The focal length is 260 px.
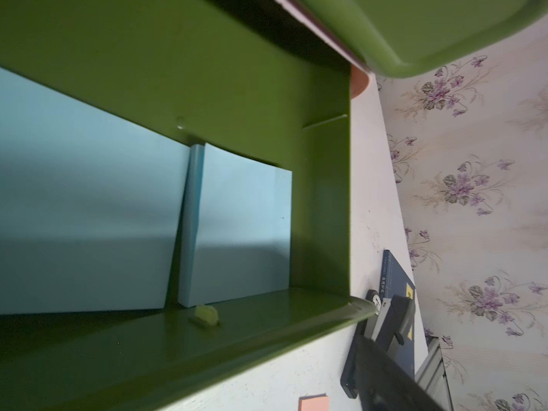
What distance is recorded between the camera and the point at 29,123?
0.093m

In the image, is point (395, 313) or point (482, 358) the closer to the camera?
point (395, 313)

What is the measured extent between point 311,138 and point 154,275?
0.137 m

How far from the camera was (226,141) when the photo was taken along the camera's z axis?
15.7 cm

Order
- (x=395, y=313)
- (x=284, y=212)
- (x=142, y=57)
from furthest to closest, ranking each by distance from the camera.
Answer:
(x=395, y=313), (x=284, y=212), (x=142, y=57)

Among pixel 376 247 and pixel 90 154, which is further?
pixel 376 247

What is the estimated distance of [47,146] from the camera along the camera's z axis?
9.8cm

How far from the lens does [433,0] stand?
4.48 inches

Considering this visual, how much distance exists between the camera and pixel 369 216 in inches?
18.89

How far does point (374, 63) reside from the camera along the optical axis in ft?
0.470

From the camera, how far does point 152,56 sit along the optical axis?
0.125m

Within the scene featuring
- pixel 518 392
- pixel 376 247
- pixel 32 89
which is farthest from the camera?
pixel 518 392

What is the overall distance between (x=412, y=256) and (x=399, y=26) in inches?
25.57

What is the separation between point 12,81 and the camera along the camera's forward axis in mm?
90

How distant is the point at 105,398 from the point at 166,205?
0.286ft

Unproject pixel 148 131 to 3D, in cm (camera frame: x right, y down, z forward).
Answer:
(-6.4, -3.5, 12.6)

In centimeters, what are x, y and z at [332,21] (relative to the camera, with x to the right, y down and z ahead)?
(2.6, -7.7, 11.8)

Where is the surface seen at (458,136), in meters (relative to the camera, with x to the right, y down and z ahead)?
(0.411, -0.145, 0.613)

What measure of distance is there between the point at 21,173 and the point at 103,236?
0.039 meters

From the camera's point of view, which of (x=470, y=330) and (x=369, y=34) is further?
(x=470, y=330)

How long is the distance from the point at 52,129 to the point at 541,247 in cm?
76.2

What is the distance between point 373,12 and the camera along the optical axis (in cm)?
12.0

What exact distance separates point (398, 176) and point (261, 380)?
59.8 cm
